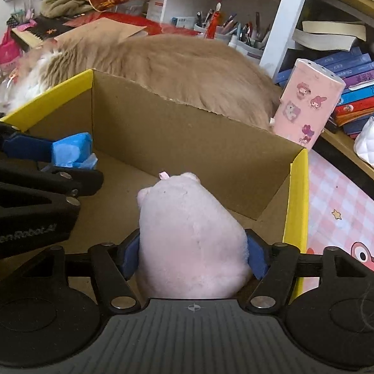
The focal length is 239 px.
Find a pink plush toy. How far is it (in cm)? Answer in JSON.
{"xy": [191, 242], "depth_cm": 11.1}
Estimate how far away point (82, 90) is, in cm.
22.0
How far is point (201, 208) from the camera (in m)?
0.125
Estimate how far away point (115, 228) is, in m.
0.231
